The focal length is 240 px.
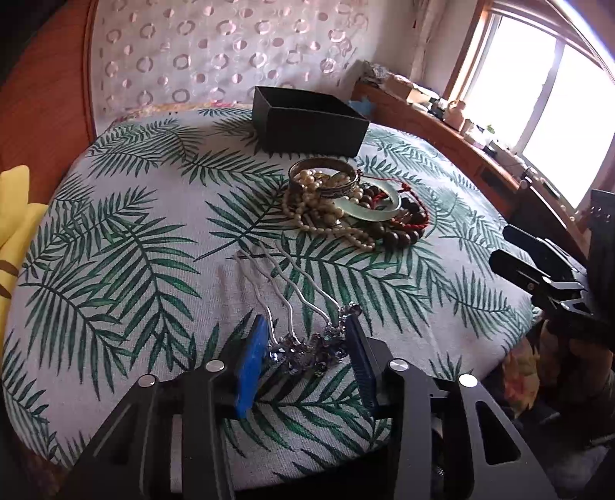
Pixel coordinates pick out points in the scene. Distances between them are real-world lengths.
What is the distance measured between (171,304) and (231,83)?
2155 mm

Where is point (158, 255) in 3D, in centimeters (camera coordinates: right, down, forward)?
(-10.4, -0.4, 14.2)

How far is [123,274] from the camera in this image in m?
0.125

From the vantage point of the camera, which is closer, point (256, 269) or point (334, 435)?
point (334, 435)

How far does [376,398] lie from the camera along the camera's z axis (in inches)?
2.58

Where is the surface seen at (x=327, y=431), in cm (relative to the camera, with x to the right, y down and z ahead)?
(1.1, 8.9, 10.0)

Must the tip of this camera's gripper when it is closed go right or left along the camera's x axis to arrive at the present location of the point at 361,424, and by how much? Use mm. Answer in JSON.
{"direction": "right", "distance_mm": 30}

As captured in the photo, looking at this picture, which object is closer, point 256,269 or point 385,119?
point 256,269

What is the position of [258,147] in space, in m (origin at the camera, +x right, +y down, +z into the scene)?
(-0.059, -0.139, 0.259)

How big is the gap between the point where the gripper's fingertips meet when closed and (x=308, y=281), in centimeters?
3.5

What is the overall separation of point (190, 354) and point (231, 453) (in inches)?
2.26

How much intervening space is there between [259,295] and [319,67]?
2.281 metres

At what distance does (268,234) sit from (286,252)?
0.021 metres

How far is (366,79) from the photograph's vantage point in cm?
172.7

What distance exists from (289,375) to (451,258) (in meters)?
0.198

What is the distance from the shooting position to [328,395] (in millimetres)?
114

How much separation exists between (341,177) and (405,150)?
27.2 centimetres

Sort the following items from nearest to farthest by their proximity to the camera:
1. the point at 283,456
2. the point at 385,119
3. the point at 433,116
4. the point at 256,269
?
the point at 283,456, the point at 256,269, the point at 433,116, the point at 385,119

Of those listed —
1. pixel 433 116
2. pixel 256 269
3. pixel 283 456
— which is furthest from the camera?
pixel 433 116

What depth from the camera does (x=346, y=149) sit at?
0.911ft

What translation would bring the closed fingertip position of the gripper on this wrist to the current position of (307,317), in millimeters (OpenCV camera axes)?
(1, -1, 11)

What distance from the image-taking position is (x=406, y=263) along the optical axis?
0.190 metres

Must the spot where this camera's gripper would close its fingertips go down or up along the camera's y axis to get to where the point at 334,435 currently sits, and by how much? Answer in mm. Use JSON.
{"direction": "down", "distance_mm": 56}

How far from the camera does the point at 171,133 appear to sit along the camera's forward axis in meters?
0.253

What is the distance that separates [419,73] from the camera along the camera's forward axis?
1459mm

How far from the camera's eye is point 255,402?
0.340 feet

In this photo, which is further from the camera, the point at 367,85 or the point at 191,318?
the point at 367,85
